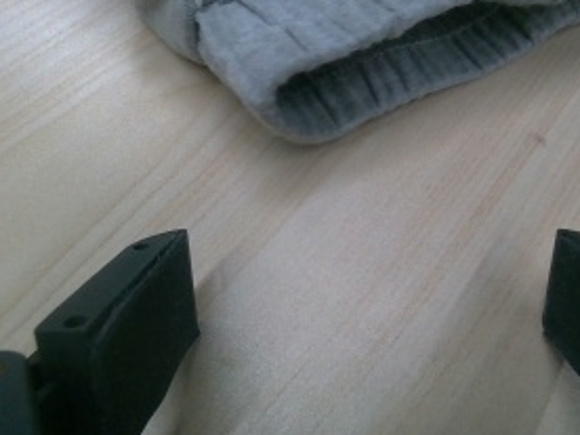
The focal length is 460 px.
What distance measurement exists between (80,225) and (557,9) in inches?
6.19

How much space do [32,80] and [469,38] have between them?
13.7 centimetres

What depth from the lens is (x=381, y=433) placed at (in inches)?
3.58

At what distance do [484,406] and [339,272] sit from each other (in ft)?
0.141

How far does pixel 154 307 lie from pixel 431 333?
0.198ft

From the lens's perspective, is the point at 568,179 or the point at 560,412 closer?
the point at 560,412

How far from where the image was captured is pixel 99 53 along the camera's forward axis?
6.00 inches

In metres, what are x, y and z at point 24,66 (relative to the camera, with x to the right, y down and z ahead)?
(-0.083, -0.048, 0.151)

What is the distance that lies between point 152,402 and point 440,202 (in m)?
0.082

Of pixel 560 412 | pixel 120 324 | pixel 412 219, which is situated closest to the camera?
pixel 120 324

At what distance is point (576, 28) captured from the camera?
0.148 m

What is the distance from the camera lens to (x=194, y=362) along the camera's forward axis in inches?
3.97

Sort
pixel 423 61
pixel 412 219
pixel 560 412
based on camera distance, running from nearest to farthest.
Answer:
pixel 560 412, pixel 412 219, pixel 423 61

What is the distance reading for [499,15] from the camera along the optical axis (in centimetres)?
14.5

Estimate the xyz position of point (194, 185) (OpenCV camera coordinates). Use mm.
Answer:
(-25, -8, 124)

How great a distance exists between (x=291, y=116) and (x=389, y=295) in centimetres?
5.6

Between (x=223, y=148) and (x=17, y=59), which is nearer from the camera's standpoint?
(x=223, y=148)

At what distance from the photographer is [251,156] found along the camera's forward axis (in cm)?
12.8

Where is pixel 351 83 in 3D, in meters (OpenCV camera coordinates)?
(0.018, -0.039, 0.134)

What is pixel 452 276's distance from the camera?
0.107 metres

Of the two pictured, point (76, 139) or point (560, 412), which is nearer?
point (560, 412)

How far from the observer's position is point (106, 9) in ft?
0.537

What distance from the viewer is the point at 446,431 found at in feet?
0.296
